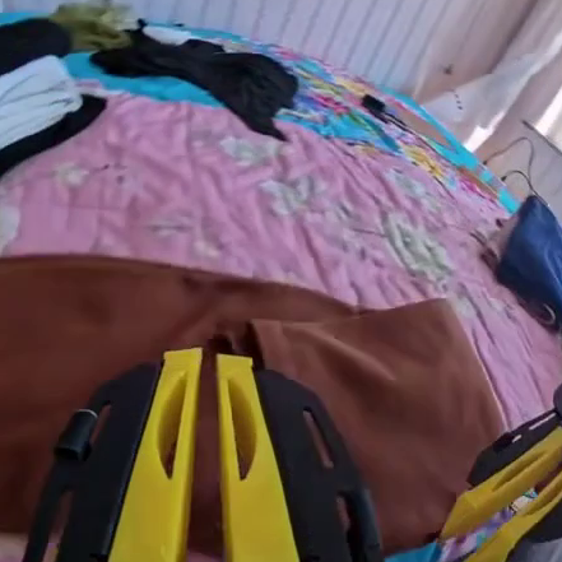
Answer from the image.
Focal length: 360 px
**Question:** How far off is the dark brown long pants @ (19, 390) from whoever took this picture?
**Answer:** 20.9 cm.

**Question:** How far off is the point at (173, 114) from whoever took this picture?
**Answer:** 71.2 cm.

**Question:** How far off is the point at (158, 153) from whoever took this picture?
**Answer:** 56.3 cm.

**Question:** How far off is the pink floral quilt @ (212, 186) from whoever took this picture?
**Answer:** 55.0 cm.

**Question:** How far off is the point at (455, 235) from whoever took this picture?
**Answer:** 83.8 cm.

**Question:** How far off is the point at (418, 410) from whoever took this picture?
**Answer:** 36.5 cm.

